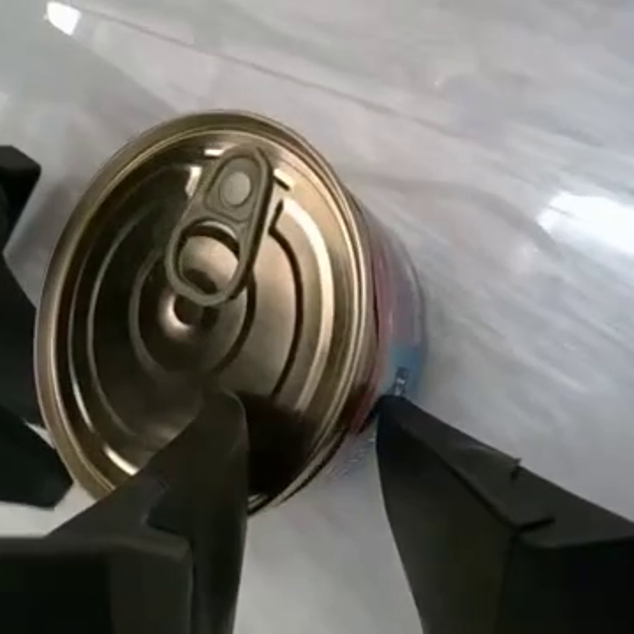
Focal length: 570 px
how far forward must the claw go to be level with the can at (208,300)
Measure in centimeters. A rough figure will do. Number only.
1
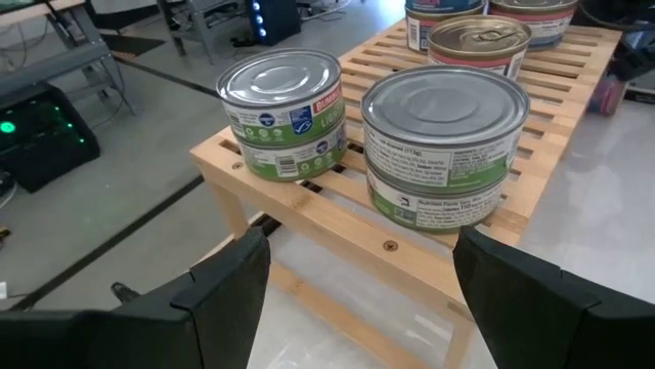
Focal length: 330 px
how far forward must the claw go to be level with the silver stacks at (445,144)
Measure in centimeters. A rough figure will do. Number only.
5
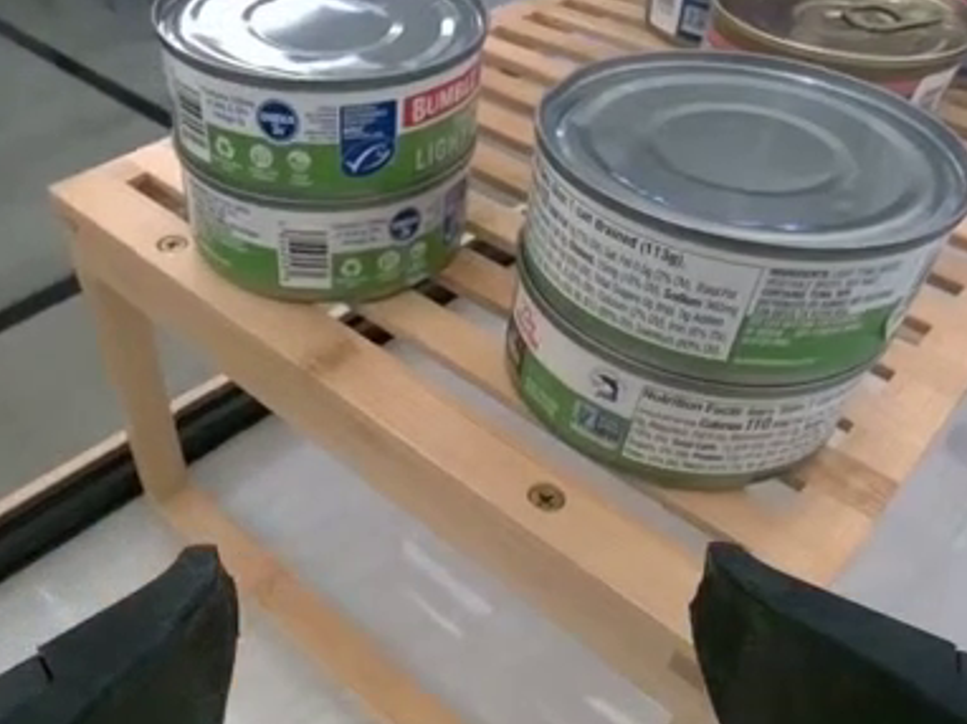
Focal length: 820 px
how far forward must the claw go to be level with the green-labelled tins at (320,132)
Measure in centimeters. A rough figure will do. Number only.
11
